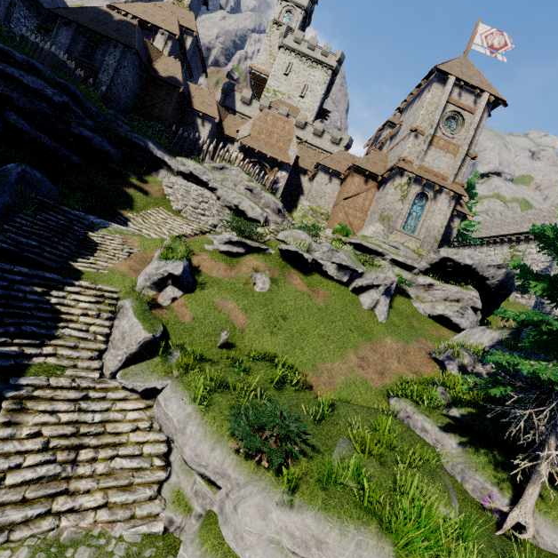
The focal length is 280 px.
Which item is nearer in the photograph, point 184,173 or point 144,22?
point 184,173

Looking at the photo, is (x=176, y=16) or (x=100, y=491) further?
(x=176, y=16)

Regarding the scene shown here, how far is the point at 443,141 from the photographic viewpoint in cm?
2498

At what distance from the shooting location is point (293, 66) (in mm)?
49007

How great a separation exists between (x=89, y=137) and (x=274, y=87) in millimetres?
41448

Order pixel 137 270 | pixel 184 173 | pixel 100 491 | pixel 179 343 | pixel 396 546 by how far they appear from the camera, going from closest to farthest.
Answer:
pixel 396 546 → pixel 100 491 → pixel 179 343 → pixel 137 270 → pixel 184 173

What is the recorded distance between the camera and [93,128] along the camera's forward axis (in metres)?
17.8

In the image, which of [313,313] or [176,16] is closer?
[313,313]

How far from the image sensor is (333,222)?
27.6 metres

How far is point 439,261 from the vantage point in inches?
839

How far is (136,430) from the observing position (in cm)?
823

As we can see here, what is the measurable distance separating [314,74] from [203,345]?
54856mm

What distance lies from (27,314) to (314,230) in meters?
13.4

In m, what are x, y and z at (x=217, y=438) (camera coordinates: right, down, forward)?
(-1.52, 3.93, 7.04)

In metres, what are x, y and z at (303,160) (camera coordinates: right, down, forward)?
(2.87, -13.91, 33.22)

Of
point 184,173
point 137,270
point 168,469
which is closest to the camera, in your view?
point 168,469

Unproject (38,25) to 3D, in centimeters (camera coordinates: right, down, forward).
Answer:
(-2076, -2192, 2442)

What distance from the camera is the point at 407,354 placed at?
14.8 meters

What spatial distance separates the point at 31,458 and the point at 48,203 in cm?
1139

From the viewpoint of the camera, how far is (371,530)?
202 inches

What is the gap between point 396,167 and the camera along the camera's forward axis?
2436 cm

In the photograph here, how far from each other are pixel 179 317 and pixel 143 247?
4.75 m

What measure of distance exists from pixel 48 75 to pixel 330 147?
37.1 meters
